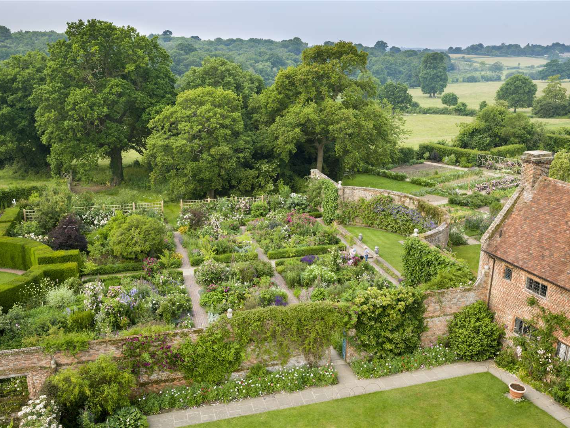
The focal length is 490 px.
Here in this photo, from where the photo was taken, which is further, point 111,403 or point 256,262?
point 256,262

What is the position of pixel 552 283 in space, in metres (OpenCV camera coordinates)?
(8.87, 2.32, 16.40)

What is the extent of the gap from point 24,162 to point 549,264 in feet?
142

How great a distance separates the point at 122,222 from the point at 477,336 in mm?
19234

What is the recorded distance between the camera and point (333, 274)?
75.6 ft

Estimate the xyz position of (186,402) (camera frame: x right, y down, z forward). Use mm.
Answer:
(-3208, 6151, 16086)

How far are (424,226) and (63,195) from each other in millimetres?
22087

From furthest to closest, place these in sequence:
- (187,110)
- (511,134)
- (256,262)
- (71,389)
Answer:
1. (511,134)
2. (187,110)
3. (256,262)
4. (71,389)

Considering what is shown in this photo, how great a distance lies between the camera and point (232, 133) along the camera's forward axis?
37.2 metres

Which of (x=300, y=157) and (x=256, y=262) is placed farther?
(x=300, y=157)

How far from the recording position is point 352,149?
3714cm

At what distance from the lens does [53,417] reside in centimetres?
1402

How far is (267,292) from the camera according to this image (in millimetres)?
21342

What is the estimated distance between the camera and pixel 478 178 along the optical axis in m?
45.8

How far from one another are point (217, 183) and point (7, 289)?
17759 millimetres

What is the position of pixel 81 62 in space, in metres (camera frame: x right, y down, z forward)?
(-15.60, -11.65, 37.84)

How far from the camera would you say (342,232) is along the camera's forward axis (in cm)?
3051

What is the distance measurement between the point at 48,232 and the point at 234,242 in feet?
34.9

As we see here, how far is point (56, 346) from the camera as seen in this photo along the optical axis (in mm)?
15062

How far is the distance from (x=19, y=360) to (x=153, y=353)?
3.92 m

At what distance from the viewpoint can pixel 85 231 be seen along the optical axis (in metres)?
29.3

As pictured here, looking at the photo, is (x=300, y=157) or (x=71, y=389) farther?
(x=300, y=157)

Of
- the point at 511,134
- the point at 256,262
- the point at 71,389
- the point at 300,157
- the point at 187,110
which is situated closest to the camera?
the point at 71,389
